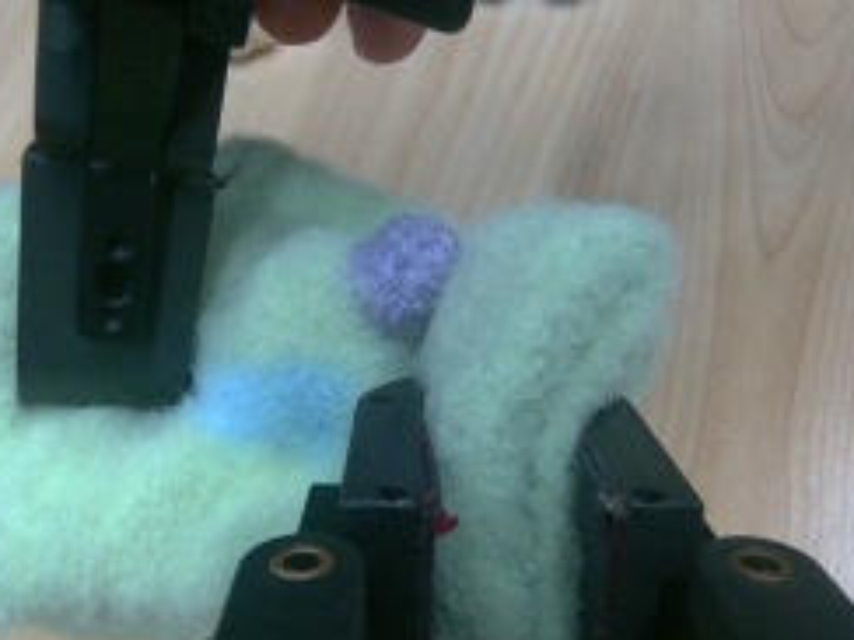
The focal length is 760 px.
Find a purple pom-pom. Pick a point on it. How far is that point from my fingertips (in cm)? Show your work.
Where the fingertips would meet: pixel (481, 470), depth ~ 11.4 cm
Purple pom-pom: pixel (407, 267), depth ~ 9.5 cm
Ahead = object depth - fingertip depth = 9.5 - 11.4 = -1.9 cm
Right of the fingertips ~ -1.1 cm
Down from the fingertips ~ -2.7 cm
Total distance = sqrt(ahead**2 + right**2 + down**2) = sqrt((-1.9)**2 + (-1.1)**2 + (-2.7)**2) = 3.5 cm
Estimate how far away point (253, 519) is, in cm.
9.0
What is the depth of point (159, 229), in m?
0.083
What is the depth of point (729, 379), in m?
0.186
